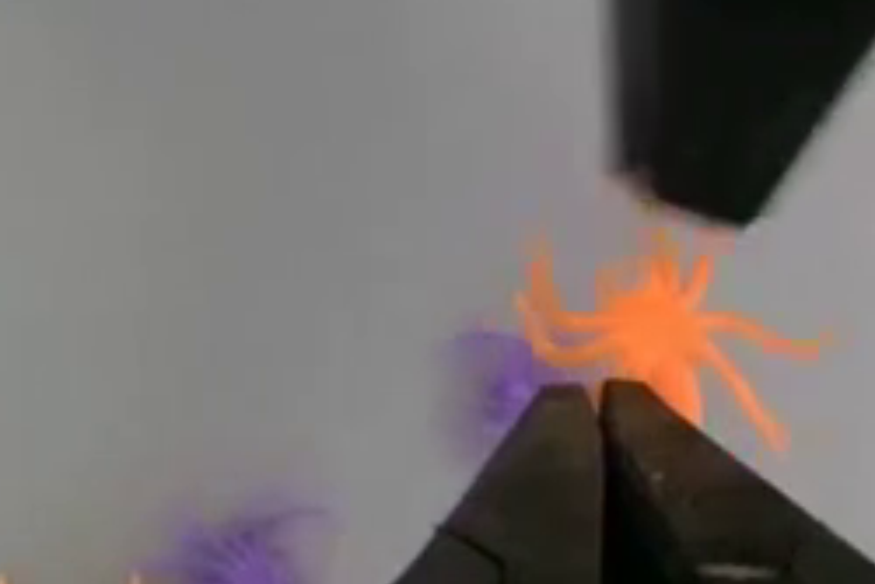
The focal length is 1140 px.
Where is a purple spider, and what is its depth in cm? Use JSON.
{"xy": [239, 578], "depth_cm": 18.1}
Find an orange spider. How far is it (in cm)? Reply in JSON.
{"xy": [649, 326], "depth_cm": 23.3}
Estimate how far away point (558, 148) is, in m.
0.240
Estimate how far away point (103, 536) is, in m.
0.175
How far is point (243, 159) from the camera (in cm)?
20.9
